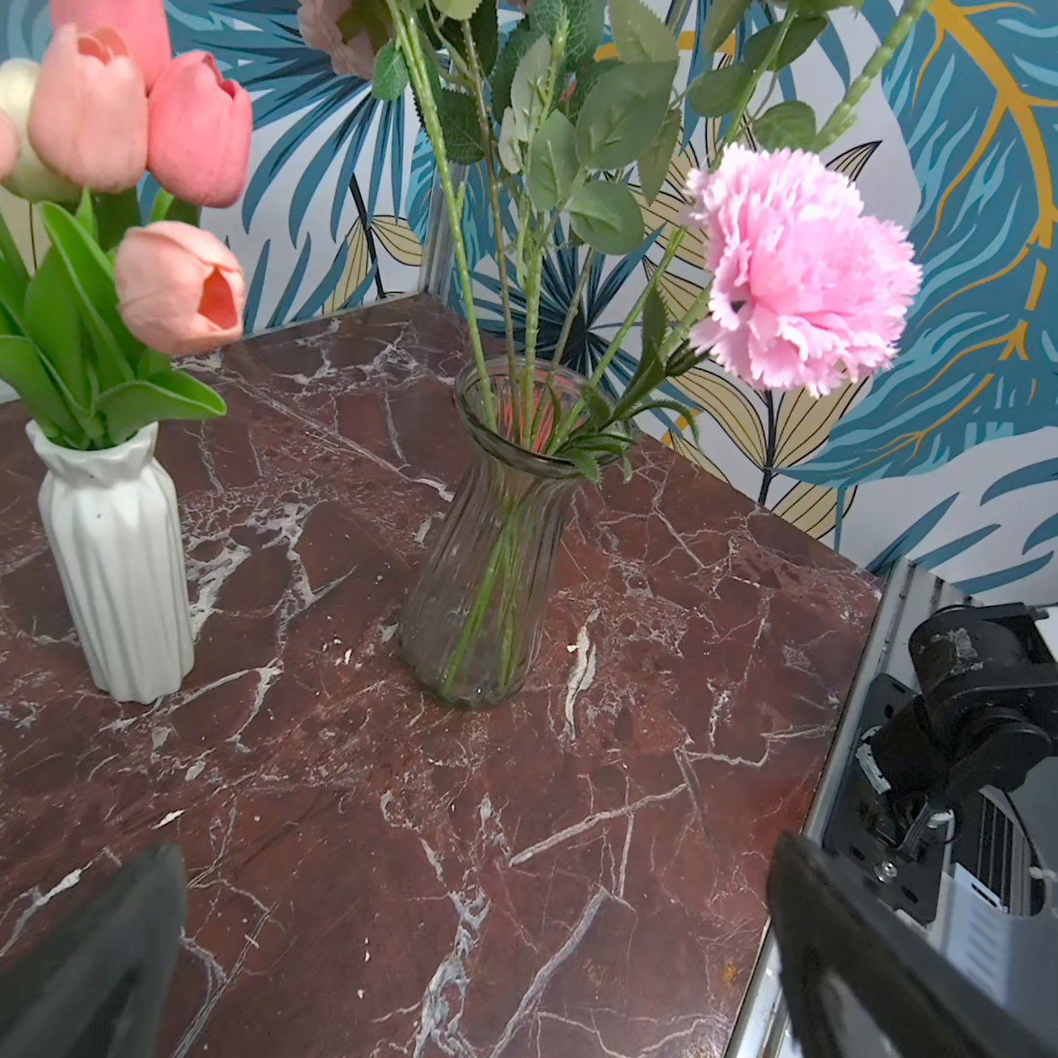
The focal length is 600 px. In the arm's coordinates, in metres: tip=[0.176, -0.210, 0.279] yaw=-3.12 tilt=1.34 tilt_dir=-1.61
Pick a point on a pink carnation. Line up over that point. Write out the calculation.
Pink carnation: pixel (802, 270)
Going straight down, the gripper lands: below the picture
Error right in the picture ≈ 0.075 m
Error up in the picture ≈ 0.121 m
Picture right, in the arm's axes = (cos(yaw), sin(yaw)) = (cos(-3.12), sin(-3.12)) = (-1.000, -0.022)
Picture up, in the arm's axes = (-sin(yaw), cos(yaw)) = (0.022, -1.000)
Move = error right × picture right + error up × picture up = 0.075 × (-1.000, -0.022) + 0.121 × (0.022, -1.000) = (-0.072, -0.123) m
Goal = tip + move = (0.176, -0.210) + (-0.072, -0.123) = (0.104, -0.333) m
Distance to move = √((-0.072)² + (-0.123)²) = 0.143 m
Already lined up (within 0.02 m)? 0.143 ≥ 0.02, so no
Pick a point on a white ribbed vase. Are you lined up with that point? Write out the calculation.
White ribbed vase: pixel (116, 577)
Going straight down, the gripper lands: below the picture
Error right in the picture ≈ -0.149 m
Error up in the picture ≈ 0.177 m
Picture right, in the arm's axes = (cos(yaw), sin(yaw)) = (cos(-3.12), sin(-3.12)) = (-1.000, -0.022)
Picture up, in the arm's axes = (-sin(yaw), cos(yaw)) = (0.022, -1.000)
Move = error right × picture right + error up × picture up = -0.149 × (-1.000, -0.022) + 0.177 × (0.022, -1.000) = (0.153, -0.174) m
Goal = tip + move = (0.176, -0.210) + (0.153, -0.174) = (0.329, -0.384) m
Distance to move = √(0.153² + (-0.174)²) = 0.232 m
Lined up (within 0.02 m)? 0.232 ≥ 0.02, so no
